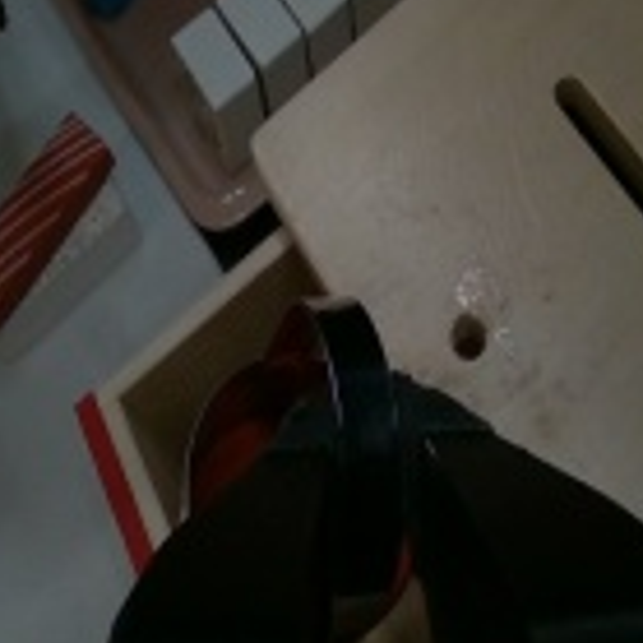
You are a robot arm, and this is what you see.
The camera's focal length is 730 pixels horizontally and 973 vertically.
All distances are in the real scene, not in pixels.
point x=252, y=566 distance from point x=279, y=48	226 mm.
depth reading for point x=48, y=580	274 mm.
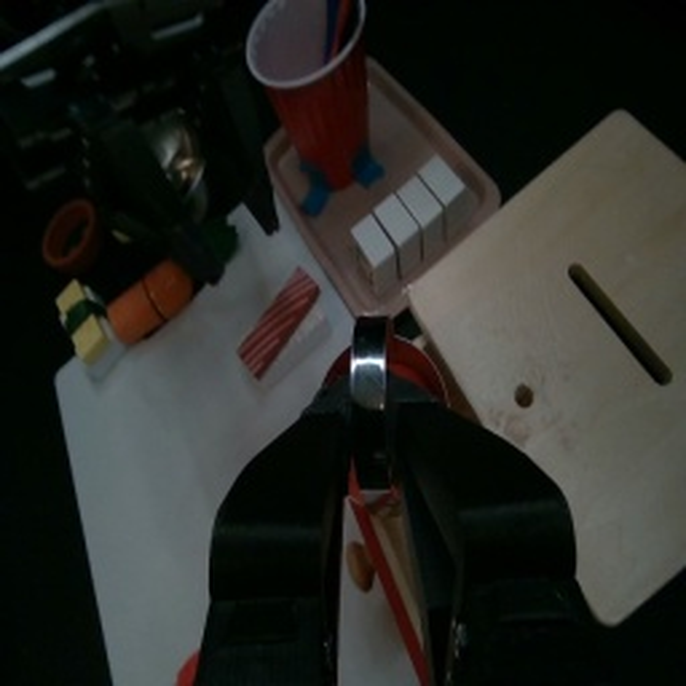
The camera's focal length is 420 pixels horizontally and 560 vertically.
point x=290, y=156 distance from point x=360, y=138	92 mm.
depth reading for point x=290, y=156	423 mm.
